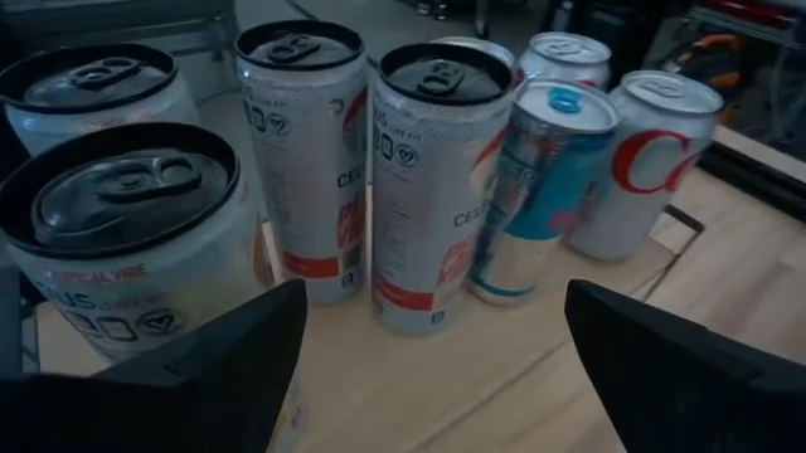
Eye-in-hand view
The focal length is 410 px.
Operator: Need to align with the blue can at (542, 189): what's my horizontal and vertical correction? Measure in cm. Reply in plain English.
Robot: Correction is 5.7 cm right and 0.6 cm up.
Operator: How far must I translate sideways so my jaws align with the silver can at (126, 239)? Measure in cm. Reply in plain English.
Robot: I'd say 7.4 cm left.
Operator: how much further does the gripper need to advance to be level with the blue can at (542, 189)
Measure in cm. Reply in plain English.
Robot: It's 10.0 cm.
Operator: Need the vertical delta between the gripper's pointing axis and the silver can at (126, 239) in tool coordinates. Measure in cm. Reply in plain English.
Robot: Roughly 2.2 cm up.
Operator: Relative to where the hand is now, is the red-lettered can at (636, 159) left or right? Reply in plain English.
Robot: Going by the photo, right.
Operator: From what the wrist cam shows, up or down to be dead-on the red-lettered can at (636, 159)? Reply in plain English.
Robot: Up from the camera's view.
Operator: if the hand moves 27 cm straight ahead, does it still fall short of the red-lettered can at (636, 159)
Robot: no
